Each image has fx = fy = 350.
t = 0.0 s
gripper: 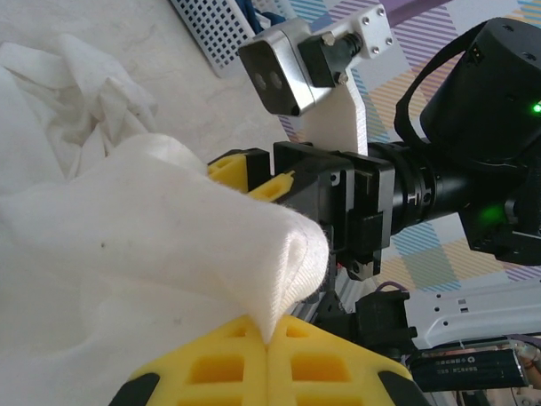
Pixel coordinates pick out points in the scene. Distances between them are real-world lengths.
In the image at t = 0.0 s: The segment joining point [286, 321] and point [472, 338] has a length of 42.8 centimeters.
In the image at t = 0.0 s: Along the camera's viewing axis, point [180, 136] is 45.3 centimeters out.
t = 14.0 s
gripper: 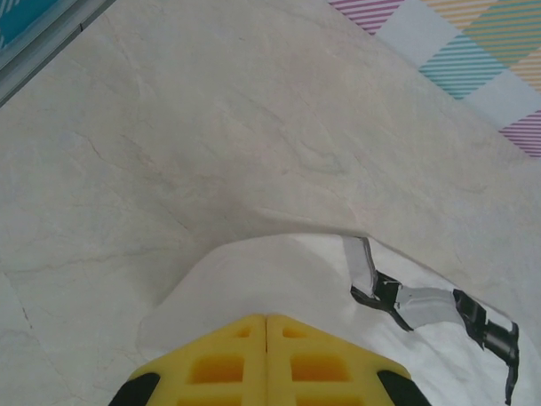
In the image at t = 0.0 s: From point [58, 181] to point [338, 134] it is 20.3 centimeters.
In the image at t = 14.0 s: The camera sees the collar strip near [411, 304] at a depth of 36.7 centimeters.
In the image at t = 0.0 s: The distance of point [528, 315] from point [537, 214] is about 25.5 centimeters.
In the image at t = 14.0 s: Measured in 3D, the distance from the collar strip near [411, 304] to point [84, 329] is 31.1 centimeters.
